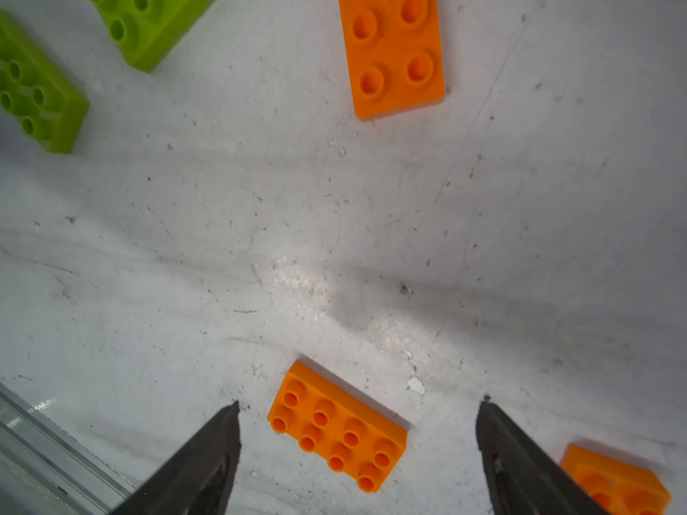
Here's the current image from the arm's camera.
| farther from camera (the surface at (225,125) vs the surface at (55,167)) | the surface at (55,167) |
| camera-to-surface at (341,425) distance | 0.14 m |
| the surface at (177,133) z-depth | 0.14 m |
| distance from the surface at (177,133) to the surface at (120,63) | 0.04 m |
